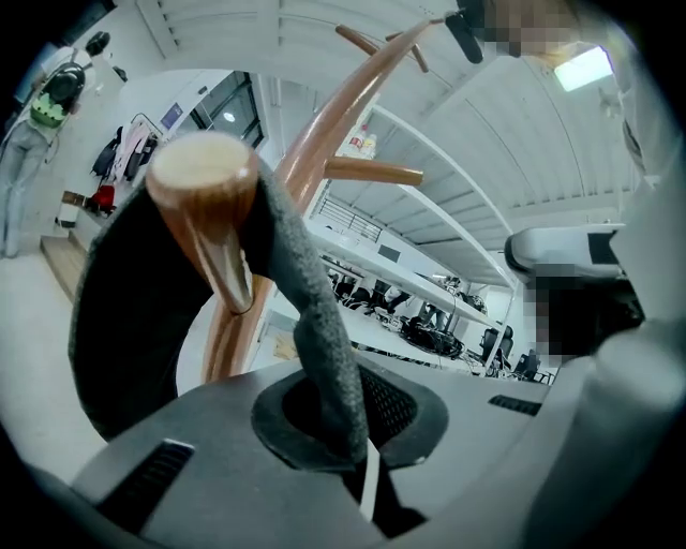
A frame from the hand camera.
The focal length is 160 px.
the rack at pixel 326,129 camera distance ... 0.09m.
camera depth of the point at 411,179 ... 0.12m.
the point at 408,238 depth ... 1.39m.
nearer of the point at 366,211 and the point at 422,283 ... The point at 422,283.
the point at 408,238 ↔ the rack at pixel 326,129 distance ... 1.45m.
